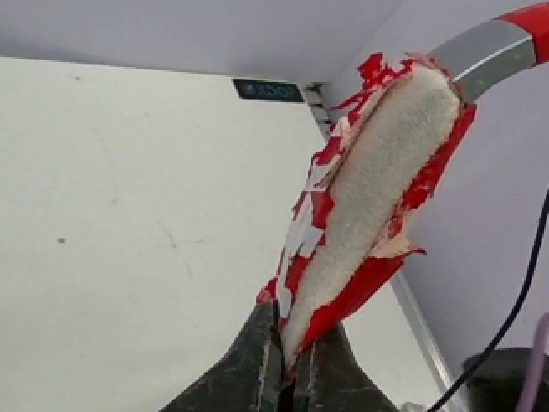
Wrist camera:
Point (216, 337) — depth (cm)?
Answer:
Somewhere near 65.5 cm.
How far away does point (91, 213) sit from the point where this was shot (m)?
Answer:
I'd say 0.660 m.
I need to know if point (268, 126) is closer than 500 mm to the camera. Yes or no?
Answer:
no
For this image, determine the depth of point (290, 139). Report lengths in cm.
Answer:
About 86.9 cm.
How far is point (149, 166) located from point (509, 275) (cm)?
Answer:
Straight line: 43.7 cm.
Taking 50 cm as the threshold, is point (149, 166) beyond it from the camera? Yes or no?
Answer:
yes
